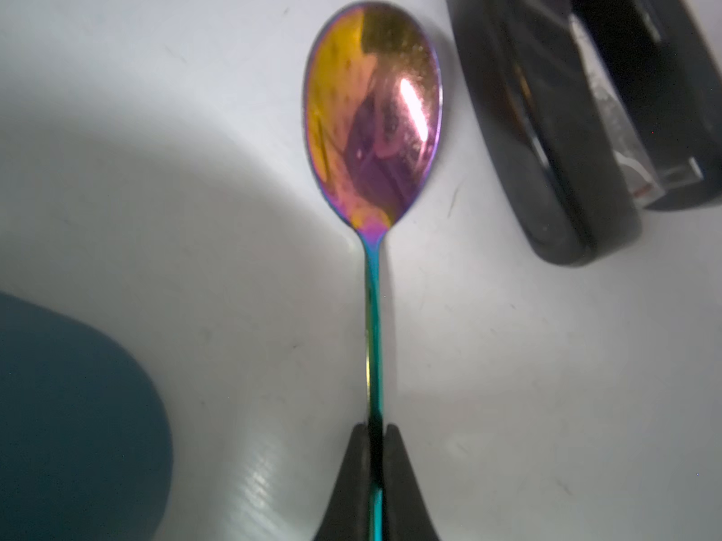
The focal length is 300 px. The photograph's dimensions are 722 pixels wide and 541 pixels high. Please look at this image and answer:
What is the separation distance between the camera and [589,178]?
6.9 cm

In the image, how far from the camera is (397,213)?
3.49 inches

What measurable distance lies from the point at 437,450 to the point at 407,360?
2.8 centimetres

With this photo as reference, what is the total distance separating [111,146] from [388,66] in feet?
0.258

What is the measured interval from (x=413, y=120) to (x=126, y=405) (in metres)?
0.109

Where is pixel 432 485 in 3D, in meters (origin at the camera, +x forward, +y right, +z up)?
(0.094, 0.022, -0.063)

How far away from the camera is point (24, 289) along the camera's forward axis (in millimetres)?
84

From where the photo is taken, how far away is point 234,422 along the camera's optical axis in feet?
0.297

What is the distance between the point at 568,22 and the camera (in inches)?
2.61

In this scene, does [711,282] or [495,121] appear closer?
[495,121]

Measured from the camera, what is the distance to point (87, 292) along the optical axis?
8.5 centimetres

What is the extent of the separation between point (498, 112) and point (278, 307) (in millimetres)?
76

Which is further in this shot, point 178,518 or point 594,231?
point 178,518

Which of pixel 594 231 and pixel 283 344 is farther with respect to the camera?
pixel 283 344

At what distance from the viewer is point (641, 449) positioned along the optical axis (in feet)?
0.320

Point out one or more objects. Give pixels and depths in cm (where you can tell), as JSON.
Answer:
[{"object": "rainbow spoon", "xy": [372, 117], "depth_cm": 8.6}, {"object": "storage box", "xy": [41, 398]}, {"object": "black stapler", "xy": [591, 140], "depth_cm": 6.8}]

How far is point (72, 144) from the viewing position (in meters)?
0.083

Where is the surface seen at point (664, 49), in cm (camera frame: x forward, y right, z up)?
(7.6, 7.8, 5.3)
